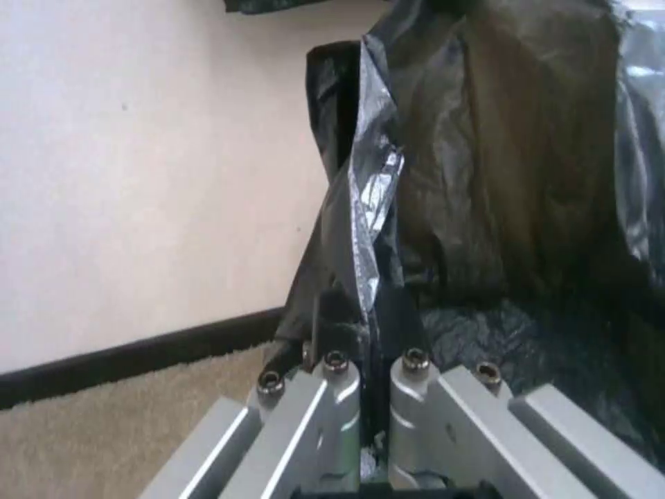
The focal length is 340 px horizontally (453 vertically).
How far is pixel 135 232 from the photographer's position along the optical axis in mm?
437

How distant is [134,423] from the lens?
48.3 cm

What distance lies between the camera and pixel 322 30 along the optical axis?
0.38 m

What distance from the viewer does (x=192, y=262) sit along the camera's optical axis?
0.48m

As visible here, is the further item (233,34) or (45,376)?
(45,376)

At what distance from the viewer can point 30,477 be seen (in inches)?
17.24

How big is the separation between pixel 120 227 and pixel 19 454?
11.05 inches

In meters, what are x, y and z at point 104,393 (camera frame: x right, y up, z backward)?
(-0.352, -0.162, -0.510)

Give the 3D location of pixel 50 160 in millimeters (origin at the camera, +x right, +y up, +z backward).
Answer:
(-312, 75, -365)

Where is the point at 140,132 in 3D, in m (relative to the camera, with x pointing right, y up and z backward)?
(-0.218, 0.102, -0.378)

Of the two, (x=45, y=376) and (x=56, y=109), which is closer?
(x=56, y=109)

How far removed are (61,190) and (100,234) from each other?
0.189 ft

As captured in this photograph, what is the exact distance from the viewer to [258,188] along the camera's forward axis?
0.46 metres

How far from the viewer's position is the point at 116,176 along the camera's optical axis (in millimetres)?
395

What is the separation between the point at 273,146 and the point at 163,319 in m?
0.27

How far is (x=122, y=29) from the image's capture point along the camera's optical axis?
1.067 feet

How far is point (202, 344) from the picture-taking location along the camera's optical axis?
54.5cm

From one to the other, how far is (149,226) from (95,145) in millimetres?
96

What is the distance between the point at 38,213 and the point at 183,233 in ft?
0.52

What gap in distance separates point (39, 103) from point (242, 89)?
0.20 metres
